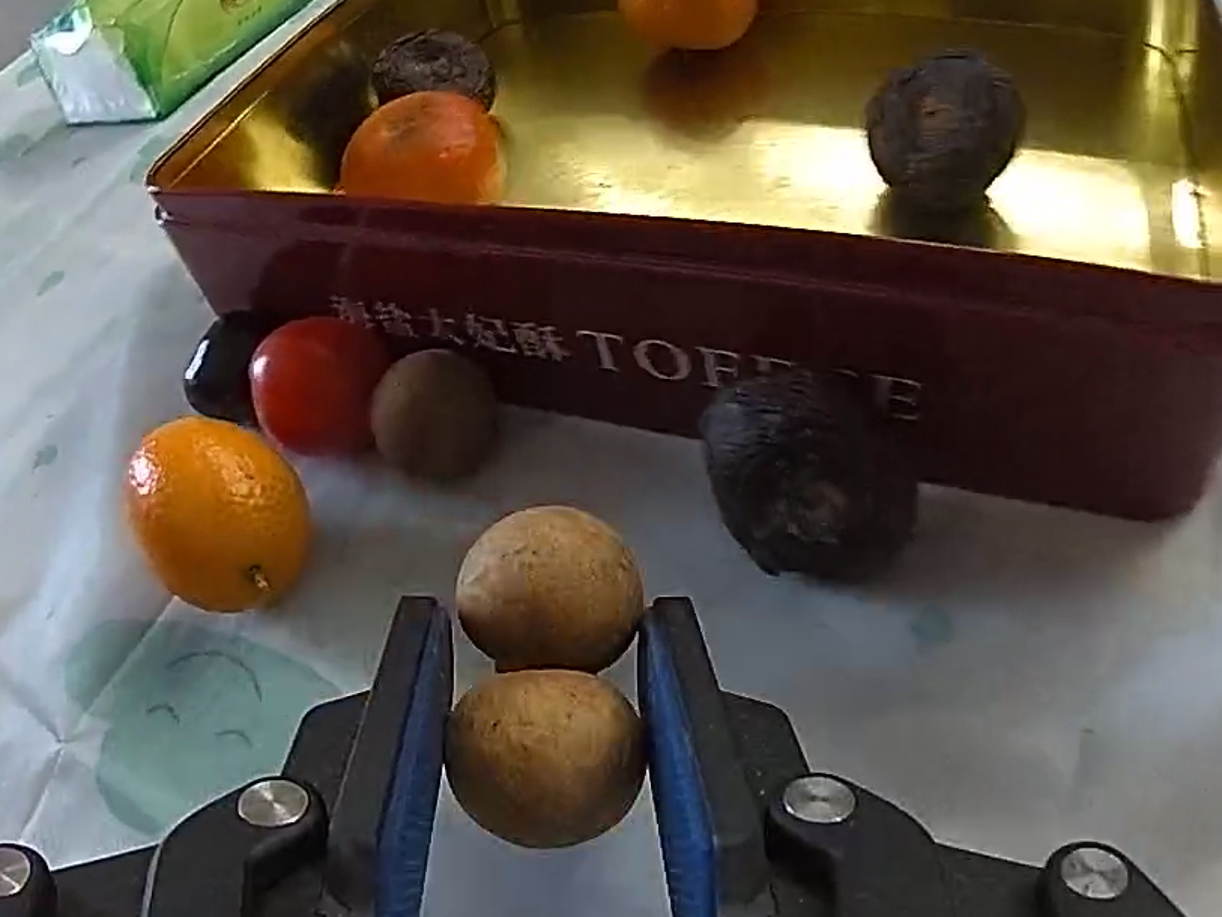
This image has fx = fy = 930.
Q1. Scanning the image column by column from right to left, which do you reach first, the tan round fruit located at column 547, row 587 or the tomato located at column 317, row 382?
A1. the tan round fruit

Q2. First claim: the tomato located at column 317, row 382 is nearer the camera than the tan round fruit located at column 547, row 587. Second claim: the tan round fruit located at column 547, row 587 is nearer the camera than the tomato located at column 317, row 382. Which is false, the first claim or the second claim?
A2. the first claim

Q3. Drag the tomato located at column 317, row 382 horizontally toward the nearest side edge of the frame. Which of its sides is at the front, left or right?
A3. left

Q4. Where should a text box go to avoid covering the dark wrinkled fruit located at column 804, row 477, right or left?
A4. left

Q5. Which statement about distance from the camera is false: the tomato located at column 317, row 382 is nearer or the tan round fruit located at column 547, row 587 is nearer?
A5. the tomato is nearer

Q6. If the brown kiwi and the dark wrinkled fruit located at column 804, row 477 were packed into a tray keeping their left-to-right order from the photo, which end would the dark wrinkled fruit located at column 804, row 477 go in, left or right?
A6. right

